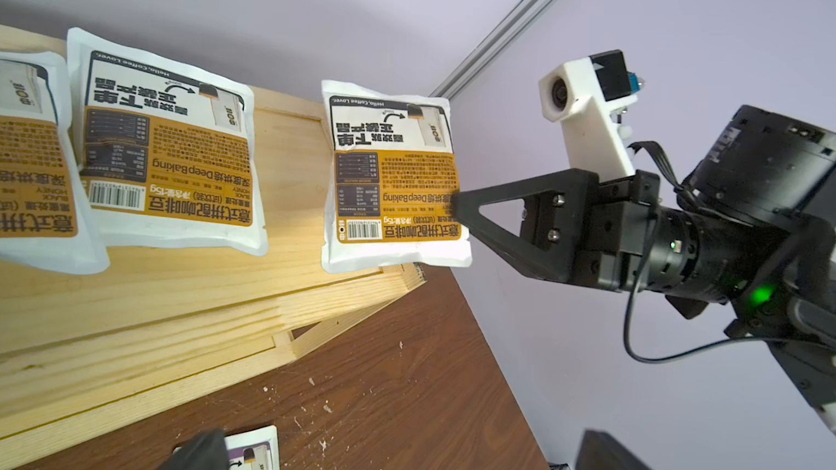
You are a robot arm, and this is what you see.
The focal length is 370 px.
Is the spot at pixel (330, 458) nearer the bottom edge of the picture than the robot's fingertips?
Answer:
Yes.
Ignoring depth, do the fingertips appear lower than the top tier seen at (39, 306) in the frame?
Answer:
Yes.
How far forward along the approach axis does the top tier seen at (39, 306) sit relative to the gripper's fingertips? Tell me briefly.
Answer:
58mm in the pointing direction.
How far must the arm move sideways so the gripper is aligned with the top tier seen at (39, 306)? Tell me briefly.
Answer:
Estimate: 145mm to the left.
